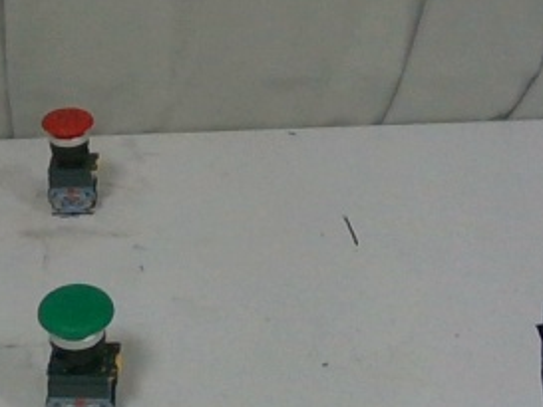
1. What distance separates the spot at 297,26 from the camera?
Approximately 659 millimetres.
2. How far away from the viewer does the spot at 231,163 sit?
Approximately 673 millimetres.
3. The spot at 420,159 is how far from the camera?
Approximately 700 millimetres.
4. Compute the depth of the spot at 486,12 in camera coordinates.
Approximately 678 millimetres.
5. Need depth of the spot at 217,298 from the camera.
Approximately 522 millimetres.
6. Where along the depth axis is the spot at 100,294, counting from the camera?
Approximately 393 millimetres.
